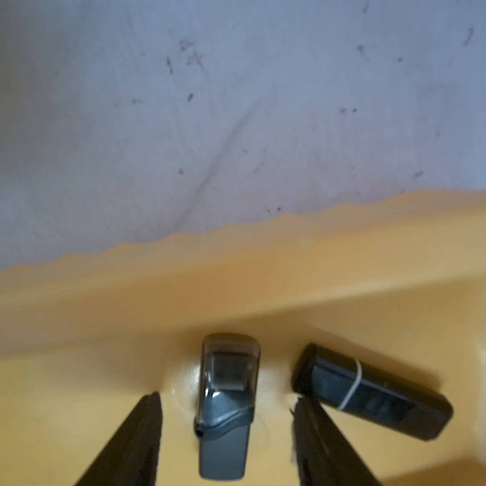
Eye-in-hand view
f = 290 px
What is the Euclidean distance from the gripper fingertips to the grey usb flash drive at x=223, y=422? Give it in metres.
0.006 m
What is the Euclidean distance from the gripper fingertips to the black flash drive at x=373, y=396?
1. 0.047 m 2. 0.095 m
1.
